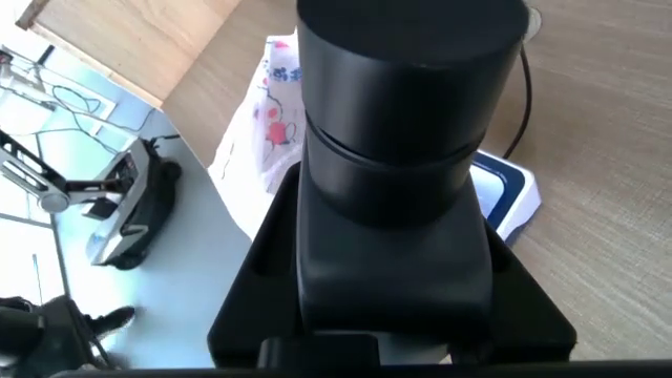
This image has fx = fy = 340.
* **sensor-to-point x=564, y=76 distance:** 34 centimetres
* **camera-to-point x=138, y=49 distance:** 68 centimetres
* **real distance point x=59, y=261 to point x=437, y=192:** 319 centimetres
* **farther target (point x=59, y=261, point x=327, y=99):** Point x=59, y=261
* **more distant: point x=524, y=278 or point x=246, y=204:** Point x=246, y=204
